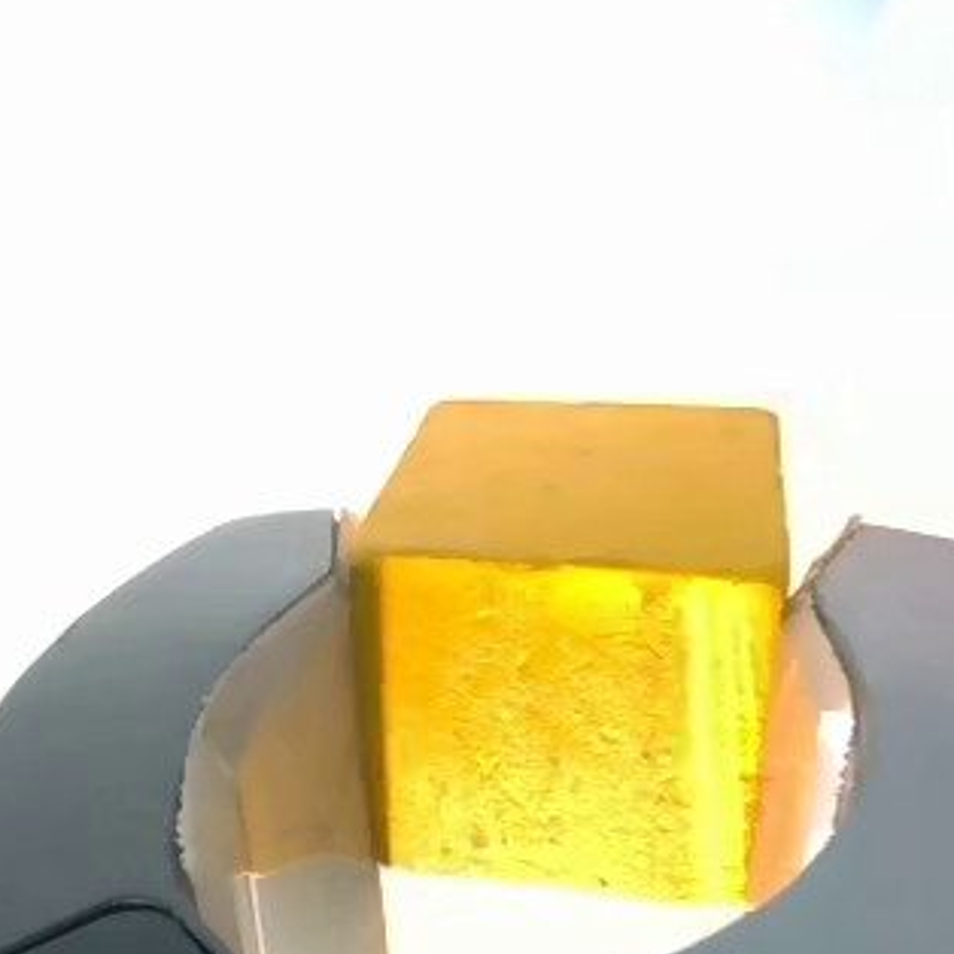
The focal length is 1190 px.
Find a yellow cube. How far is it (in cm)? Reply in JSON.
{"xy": [572, 566], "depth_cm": 10.1}
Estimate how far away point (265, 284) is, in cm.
16.3
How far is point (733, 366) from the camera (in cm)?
15.0
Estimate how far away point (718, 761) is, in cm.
10.4
